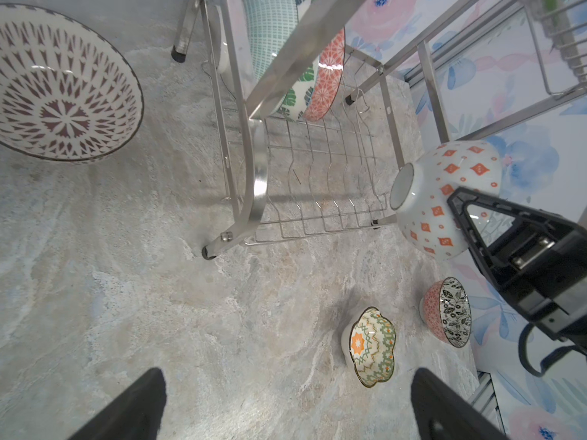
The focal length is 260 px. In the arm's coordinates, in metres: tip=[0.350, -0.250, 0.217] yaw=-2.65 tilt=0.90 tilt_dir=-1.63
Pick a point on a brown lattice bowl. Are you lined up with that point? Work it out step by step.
Brown lattice bowl: at (36, 79)
Going straight down, the gripper lands at: (176, 336)
Gap right in the image ≈ -0.136 m
Gap up in the image ≈ 0.201 m
Image right, in the arm's axes = (cos(yaw), sin(yaw)) = (cos(-2.65), sin(-2.65)) = (-0.882, -0.472)
Image up, in the arm's axes = (-sin(yaw), cos(yaw)) = (0.472, -0.882)
Move = gap right × image right + gap up × image up = -0.136 × (-0.882, -0.472) + 0.201 × (0.472, -0.882) = (0.215, -0.113) m
Goal = tip + move = (0.350, -0.250) + (0.215, -0.113) = (0.565, -0.363) m
Length of the move = √(0.215² + (-0.113)²) = 0.243 m
Lined up (within 0.02 m)? 0.243 ≥ 0.02, so no
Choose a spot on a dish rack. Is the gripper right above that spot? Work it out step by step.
Dish rack: at (303, 171)
Going straight down, the gripper lands at: (176, 336)
Gap right in the image ≈ 0.160 m
Gap up in the image ≈ 0.214 m
Image right, in the arm's axes = (cos(yaw), sin(yaw)) = (cos(-2.65), sin(-2.65)) = (-0.882, -0.472)
Image up, in the arm's axes = (-sin(yaw), cos(yaw)) = (0.472, -0.882)
Move = gap right × image right + gap up × image up = 0.160 × (-0.882, -0.472) + 0.214 × (0.472, -0.882) = (-0.040, -0.264) m
Goal = tip + move = (0.350, -0.250) + (-0.040, -0.264) = (0.310, -0.514) m
Length of the move = √((-0.040)² + (-0.264)²) = 0.267 m
Lined up (within 0.02 m)? 0.267 ≥ 0.02, so no
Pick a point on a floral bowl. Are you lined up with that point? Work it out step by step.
Floral bowl: at (369, 334)
Going straight down, the gripper lands at: (176, 336)
Gap right in the image ≈ 0.283 m
Gap up in the image ≈ -0.014 m
Image right, in the arm's axes = (cos(yaw), sin(yaw)) = (cos(-2.65), sin(-2.65)) = (-0.882, -0.472)
Image up, in the arm's axes = (-sin(yaw), cos(yaw)) = (0.472, -0.882)
Move = gap right × image right + gap up × image up = 0.283 × (-0.882, -0.472) + (-0.014) × (0.472, -0.882) = (-0.256, -0.121) m
Goal = tip + move = (0.350, -0.250) + (-0.256, -0.121) = (0.094, -0.371) m
Length of the move = √((-0.256)² + (-0.121)²) = 0.283 m
Lined up (within 0.02 m)? 0.283 ≥ 0.02, so no
